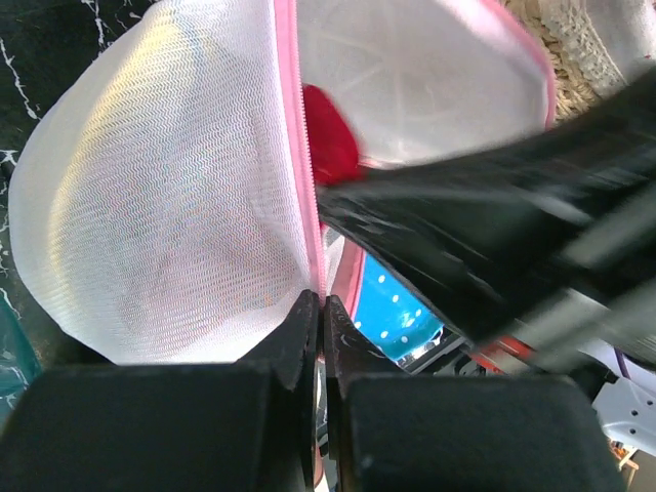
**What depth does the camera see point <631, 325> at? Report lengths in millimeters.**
About 119 millimeters.

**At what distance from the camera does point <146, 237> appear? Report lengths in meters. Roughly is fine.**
About 0.16 meters.

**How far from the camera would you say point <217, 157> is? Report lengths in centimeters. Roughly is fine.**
About 15 centimeters.

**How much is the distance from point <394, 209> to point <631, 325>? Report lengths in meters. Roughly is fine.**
About 0.08 meters.

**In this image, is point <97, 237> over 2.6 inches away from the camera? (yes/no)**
Yes.

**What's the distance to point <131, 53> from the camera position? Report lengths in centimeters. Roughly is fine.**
About 15 centimeters.

